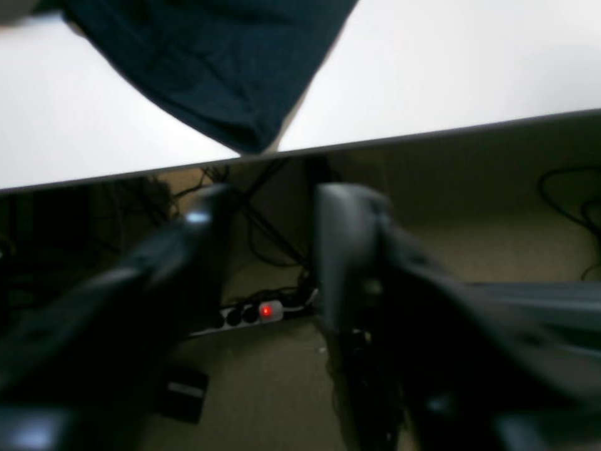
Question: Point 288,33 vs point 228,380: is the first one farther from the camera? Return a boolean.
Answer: false

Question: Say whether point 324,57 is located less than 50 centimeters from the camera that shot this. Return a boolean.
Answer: true

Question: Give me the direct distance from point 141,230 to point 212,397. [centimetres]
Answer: approximately 47.0 centimeters

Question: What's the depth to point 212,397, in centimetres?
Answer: approximately 84.9 centimeters

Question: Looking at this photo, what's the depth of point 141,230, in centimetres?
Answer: approximately 88.1 centimeters

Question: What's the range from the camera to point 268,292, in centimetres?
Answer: approximately 83.0 centimeters

